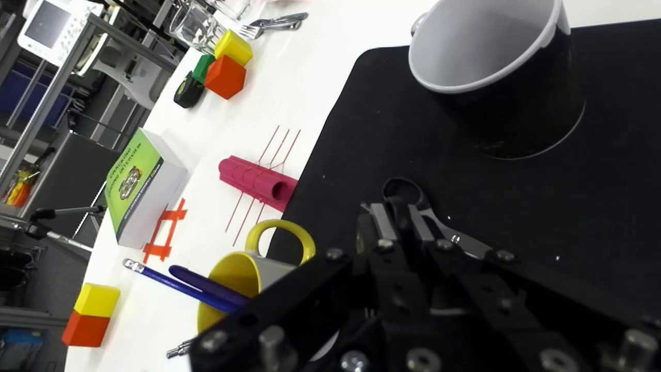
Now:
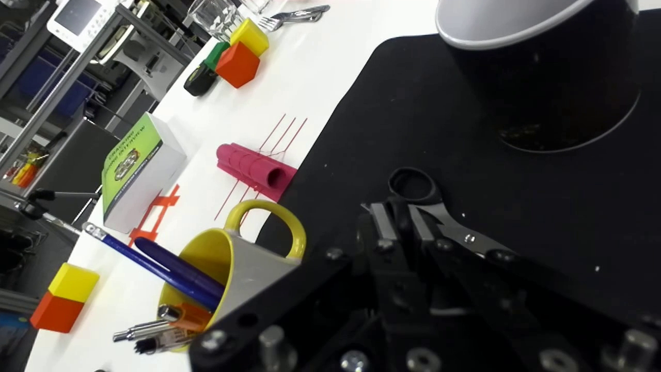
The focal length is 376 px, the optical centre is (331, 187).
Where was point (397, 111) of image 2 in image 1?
[383, 122]
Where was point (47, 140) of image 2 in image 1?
[36, 157]
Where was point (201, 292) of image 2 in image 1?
[232, 307]
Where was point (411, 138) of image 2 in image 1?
[398, 148]
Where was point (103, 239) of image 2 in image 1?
[141, 272]
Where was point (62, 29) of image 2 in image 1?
[34, 43]
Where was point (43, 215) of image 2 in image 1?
[47, 234]
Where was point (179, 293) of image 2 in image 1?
[214, 309]
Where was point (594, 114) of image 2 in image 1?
[549, 129]
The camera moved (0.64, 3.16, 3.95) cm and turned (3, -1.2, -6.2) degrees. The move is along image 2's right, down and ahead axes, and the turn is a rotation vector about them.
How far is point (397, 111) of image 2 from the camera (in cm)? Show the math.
Match in image 1: (383, 122)
Lens distortion: small
Corrected for the turn = (383, 122) rotated by (-3, 1.2, 6.2) degrees = (396, 148)
Shift in y = 148 - 111 = 37 px
Pixels from centre = 148 - 187 = -39 px
Depth = (focal length * move down - pixels from centre * move ahead) / shift = (376 * 3.16 - (-39) * 3.95) / 37 = (1188.16 - (-154.05)) / 37 = 1342.21 / 37 = 36.3 cm
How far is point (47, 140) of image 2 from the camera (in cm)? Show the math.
Match in image 1: (36, 157)
Lens distortion: small
Corrected for the turn = (36, 157) rotated by (-3, 1.2, 6.2) degrees = (54, 146)
Shift in x = 54 - 47 = 7 px, too small to triangulate
Estimated depth ~ 203.5 cm
